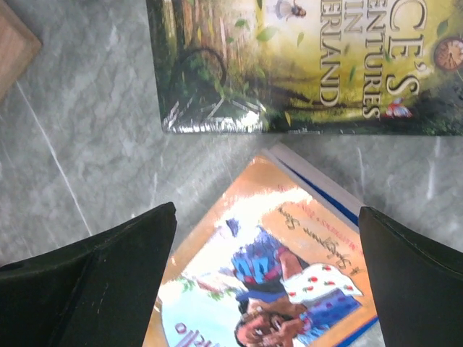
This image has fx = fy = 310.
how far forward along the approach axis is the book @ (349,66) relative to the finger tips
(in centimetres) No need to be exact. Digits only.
8
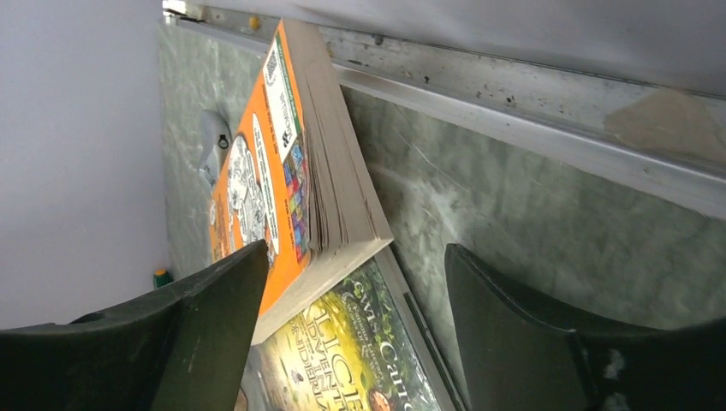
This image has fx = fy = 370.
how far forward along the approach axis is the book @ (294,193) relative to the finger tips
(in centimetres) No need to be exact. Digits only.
3
